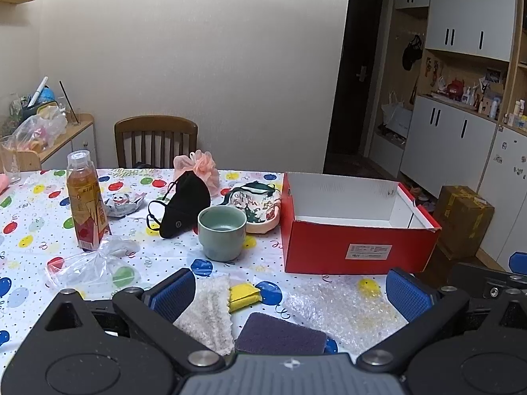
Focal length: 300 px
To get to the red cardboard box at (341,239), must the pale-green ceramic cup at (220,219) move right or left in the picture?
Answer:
right
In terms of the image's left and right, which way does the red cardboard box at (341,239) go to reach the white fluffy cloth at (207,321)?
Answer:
left
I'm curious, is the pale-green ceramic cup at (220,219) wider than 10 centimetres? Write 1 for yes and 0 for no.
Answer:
0
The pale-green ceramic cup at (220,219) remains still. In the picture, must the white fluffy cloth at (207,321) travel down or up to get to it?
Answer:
up
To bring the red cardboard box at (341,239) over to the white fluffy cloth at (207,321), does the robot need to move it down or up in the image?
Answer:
down
